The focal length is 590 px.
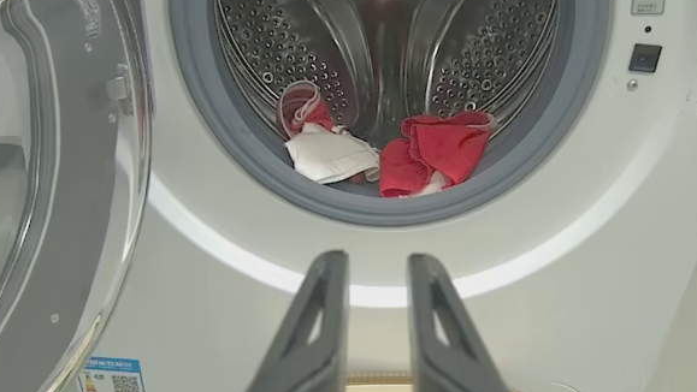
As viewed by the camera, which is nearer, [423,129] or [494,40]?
[423,129]

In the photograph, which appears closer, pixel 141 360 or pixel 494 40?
pixel 141 360

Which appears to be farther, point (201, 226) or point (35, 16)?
point (201, 226)

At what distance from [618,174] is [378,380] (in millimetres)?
284

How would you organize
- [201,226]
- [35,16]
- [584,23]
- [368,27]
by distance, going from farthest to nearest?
[368,27]
[201,226]
[584,23]
[35,16]

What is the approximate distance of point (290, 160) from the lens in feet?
1.621

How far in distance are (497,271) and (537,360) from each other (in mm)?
107

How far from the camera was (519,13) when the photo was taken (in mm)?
727

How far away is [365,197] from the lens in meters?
0.490

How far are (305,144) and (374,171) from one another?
69 millimetres

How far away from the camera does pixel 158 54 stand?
1.468 ft

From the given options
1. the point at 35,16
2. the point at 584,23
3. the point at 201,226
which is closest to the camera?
the point at 35,16

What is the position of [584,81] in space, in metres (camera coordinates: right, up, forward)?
(0.179, 0.086, 0.435)

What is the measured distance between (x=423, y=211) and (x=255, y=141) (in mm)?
149

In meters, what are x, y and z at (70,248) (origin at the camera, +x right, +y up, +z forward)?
(-0.152, -0.030, 0.327)

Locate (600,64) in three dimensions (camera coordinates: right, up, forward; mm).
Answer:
(192, 100, 435)

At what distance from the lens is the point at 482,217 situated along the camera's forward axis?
0.494 m

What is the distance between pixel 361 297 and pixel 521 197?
0.165m

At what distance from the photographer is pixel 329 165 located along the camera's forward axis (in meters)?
0.506

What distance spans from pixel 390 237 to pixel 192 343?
211 mm

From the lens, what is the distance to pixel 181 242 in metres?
0.496

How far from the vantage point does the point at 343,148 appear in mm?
526

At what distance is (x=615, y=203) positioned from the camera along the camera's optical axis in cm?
46.6
